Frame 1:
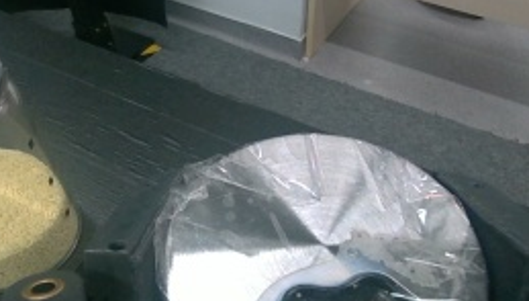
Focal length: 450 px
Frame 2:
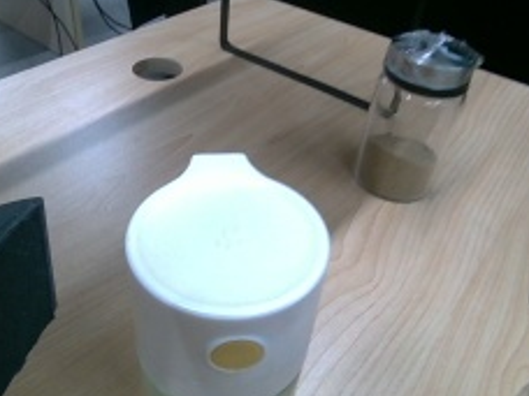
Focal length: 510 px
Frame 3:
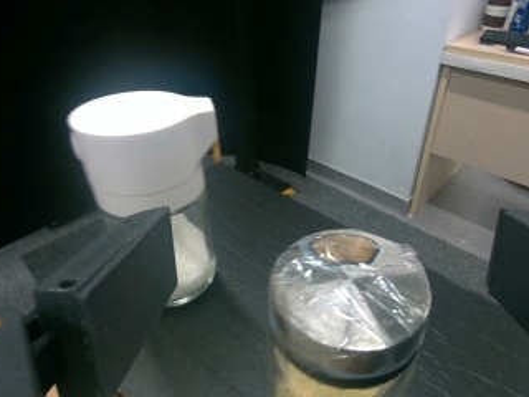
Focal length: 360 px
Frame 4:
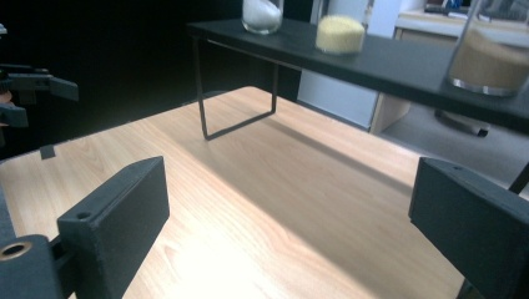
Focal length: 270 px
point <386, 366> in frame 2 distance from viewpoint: 11 inches.
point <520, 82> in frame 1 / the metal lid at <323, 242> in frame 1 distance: 73 inches.
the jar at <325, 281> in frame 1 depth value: 3 inches.
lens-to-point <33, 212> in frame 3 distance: 38 inches.
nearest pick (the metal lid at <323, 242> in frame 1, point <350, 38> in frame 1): The metal lid at <323, 242> in frame 1.
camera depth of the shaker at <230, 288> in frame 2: 6 inches.
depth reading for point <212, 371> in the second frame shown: 6 inches.
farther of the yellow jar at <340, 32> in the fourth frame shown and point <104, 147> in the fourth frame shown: Point <104, 147> in the fourth frame shown.
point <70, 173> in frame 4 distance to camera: 19 inches.
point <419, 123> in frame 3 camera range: 55 inches.
